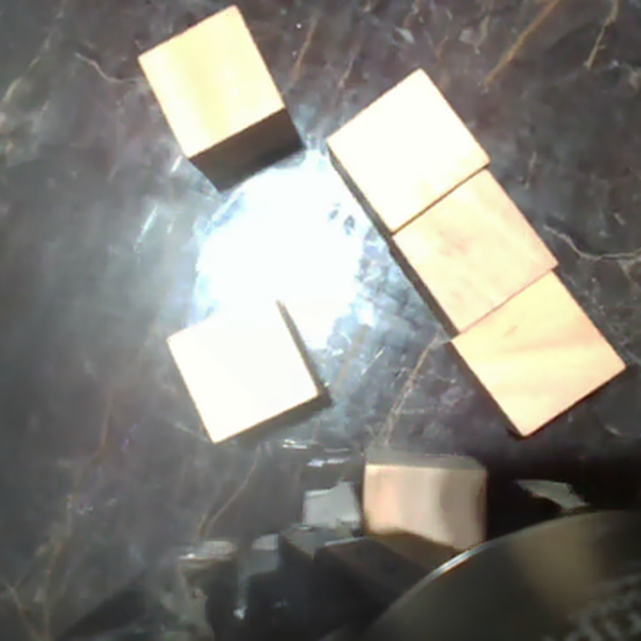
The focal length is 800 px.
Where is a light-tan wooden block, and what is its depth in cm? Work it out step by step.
Position in the image: (542, 358)
Edges: (490, 390), (587, 318)
Span in pixels = √((587 - 490)² + (390 - 318)²) = 121 px
Actual span ≈ 3.1 cm
Distance = focal length × actual span / span in pixels = 800 × 3.1 / 121 = 20.5 cm
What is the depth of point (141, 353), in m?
0.247
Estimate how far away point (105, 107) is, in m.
0.250
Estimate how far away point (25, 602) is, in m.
0.248
